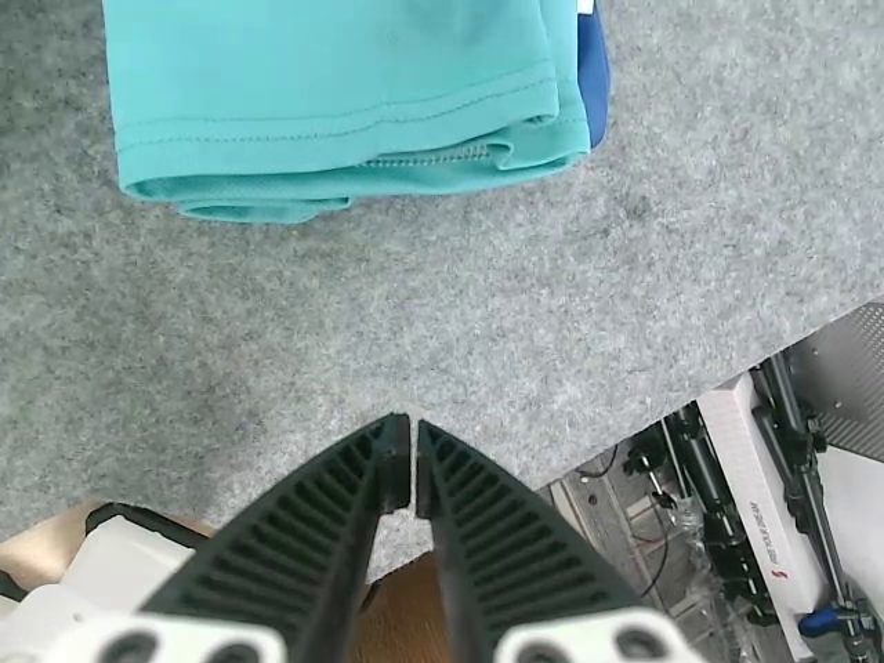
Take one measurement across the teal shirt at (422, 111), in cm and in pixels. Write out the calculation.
Real size ≈ 16.3 cm
Edges: (112, 111), (607, 111)
Size in the image = 607 − 112 = 495 px
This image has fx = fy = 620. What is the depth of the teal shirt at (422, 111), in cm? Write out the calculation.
Distance = focal length × real size / size in the image = 620 × 16.3 / 495 = 20.4 cm
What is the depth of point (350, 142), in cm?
19.6
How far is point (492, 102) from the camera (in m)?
0.193
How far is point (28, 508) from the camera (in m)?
0.244
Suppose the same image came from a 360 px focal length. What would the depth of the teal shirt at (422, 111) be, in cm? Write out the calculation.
Distance = focal length × real size / size in the image = 360 × 16.3 / 495 = 11.9 cm
